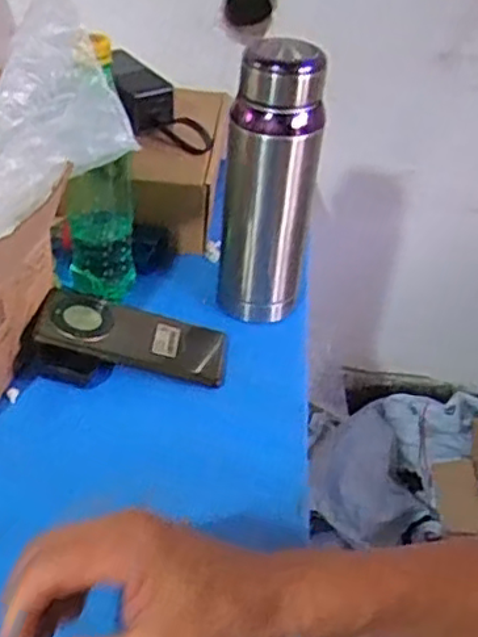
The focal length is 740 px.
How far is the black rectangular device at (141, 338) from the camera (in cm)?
65.2
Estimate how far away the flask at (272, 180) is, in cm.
65.3
